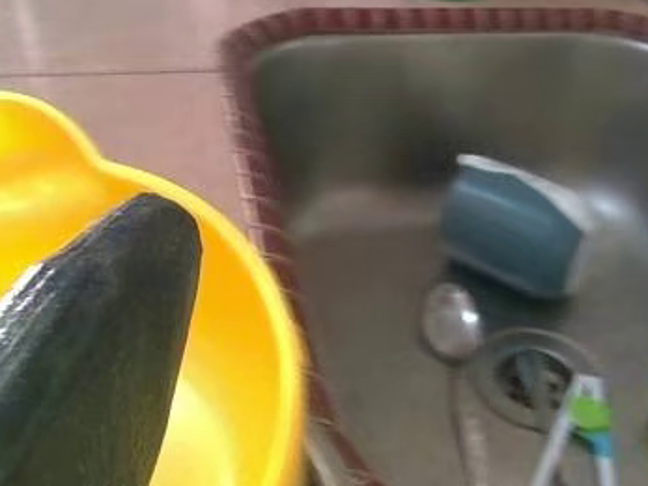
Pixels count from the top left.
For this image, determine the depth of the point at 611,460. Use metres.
0.403
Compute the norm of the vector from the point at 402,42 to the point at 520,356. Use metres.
0.222
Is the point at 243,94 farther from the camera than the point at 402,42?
No
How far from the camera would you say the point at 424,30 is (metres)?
0.503
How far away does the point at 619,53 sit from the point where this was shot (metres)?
0.515
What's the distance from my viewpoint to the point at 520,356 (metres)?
0.468
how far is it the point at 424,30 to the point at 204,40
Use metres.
0.153
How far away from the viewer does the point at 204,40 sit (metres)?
0.445
